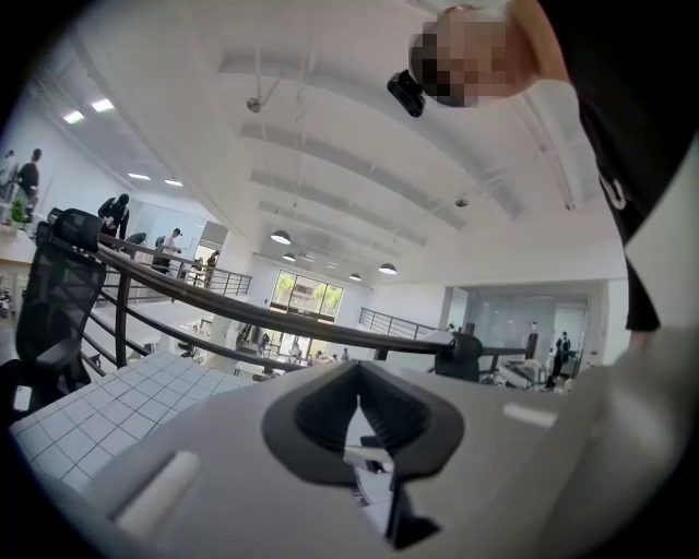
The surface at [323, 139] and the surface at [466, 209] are 3.33 m apart.
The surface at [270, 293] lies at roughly 6.05 m from the camera.
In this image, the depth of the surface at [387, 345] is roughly 0.79 m.
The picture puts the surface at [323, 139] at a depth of 2.45 m.
